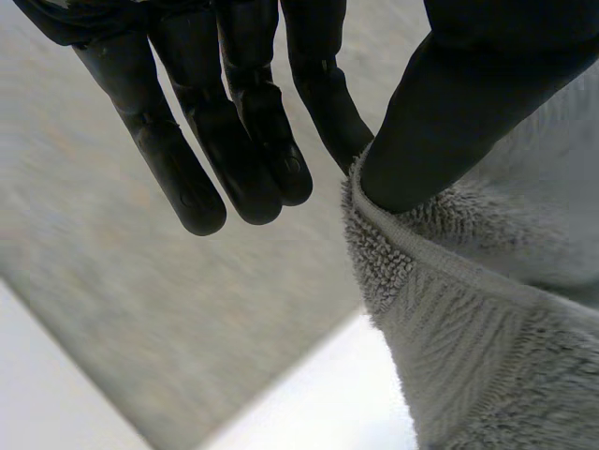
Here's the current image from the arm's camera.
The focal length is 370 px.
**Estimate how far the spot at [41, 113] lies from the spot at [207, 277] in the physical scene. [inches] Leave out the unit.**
16.0

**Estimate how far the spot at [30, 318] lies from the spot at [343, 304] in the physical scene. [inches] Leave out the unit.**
21.9

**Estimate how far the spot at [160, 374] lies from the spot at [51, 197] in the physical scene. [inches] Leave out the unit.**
14.6

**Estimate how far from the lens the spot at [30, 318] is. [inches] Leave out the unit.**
24.4

